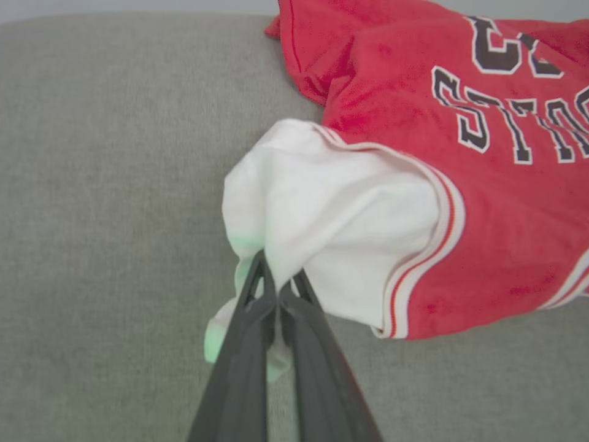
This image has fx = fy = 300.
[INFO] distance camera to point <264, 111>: 21.3 centimetres
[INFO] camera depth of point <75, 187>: 17.3 centimetres
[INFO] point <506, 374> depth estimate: 17.3 centimetres
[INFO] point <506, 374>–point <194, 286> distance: 18.1 centimetres
